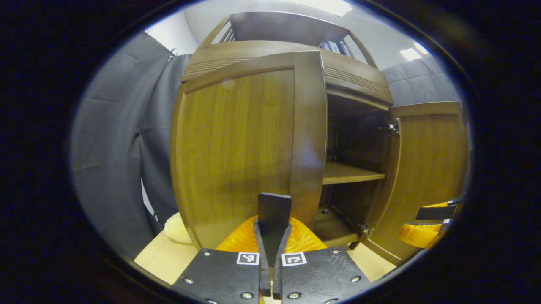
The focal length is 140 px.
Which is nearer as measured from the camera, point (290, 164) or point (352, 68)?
point (290, 164)

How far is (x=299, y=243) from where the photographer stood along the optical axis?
0.269ft

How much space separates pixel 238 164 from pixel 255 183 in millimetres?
38

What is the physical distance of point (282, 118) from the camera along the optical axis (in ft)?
0.520

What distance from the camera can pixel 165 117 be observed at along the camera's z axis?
2.432ft

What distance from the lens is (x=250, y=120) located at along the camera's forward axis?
17.2 centimetres

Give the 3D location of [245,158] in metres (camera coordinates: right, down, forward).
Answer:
(-0.033, 0.006, 0.178)

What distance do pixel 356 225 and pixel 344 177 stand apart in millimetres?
313

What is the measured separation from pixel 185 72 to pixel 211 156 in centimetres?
26.5

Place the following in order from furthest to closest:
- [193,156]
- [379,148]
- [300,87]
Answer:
[379,148] > [193,156] > [300,87]

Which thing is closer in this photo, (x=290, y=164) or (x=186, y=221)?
(x=290, y=164)

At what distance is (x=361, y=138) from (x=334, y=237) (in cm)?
45.8

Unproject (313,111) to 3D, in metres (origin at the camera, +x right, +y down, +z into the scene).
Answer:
(0.050, -0.057, 0.143)

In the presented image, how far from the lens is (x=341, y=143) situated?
620 millimetres

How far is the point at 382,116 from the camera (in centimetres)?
30.3

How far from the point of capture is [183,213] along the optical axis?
23.8 centimetres

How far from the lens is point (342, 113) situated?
47.9 cm

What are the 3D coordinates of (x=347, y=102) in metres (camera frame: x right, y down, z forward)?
(0.217, -0.165, 0.307)

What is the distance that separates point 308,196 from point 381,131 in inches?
14.87

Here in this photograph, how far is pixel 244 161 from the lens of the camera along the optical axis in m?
0.179

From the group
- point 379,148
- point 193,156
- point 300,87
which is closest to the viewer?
point 300,87

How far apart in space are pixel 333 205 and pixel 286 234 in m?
0.691
